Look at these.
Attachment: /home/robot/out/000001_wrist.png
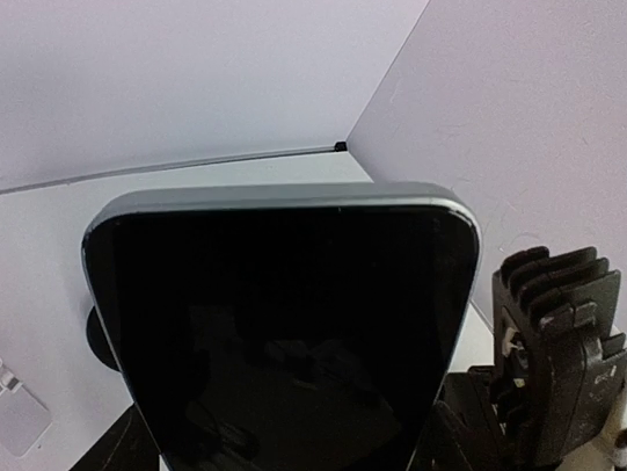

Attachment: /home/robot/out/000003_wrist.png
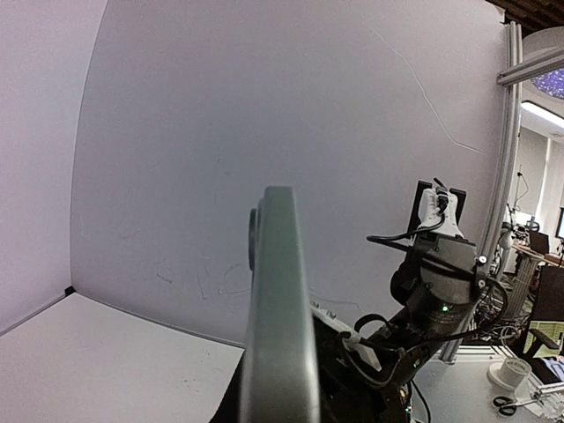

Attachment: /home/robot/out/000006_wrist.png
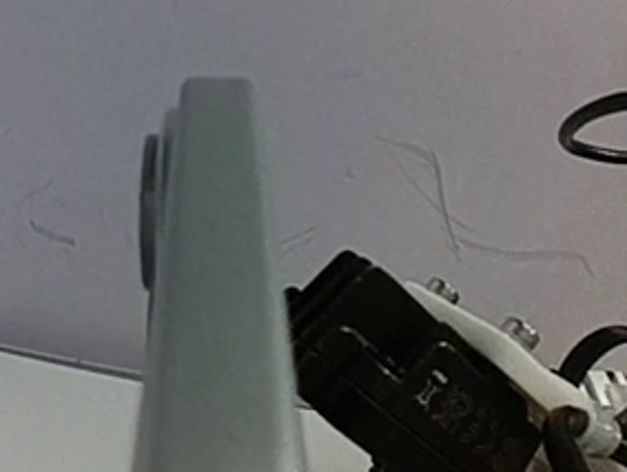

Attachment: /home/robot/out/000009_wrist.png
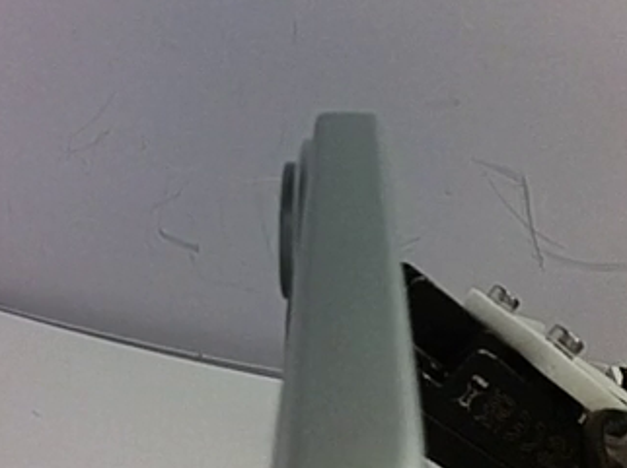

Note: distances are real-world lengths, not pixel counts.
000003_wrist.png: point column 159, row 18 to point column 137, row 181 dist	40.1 cm
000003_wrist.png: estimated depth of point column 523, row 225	239.2 cm
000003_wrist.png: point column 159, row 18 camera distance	59.2 cm
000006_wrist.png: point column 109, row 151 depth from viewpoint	60.9 cm
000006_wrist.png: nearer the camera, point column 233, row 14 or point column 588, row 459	Point column 588, row 459
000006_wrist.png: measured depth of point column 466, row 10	55.3 cm
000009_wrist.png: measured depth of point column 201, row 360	67.5 cm
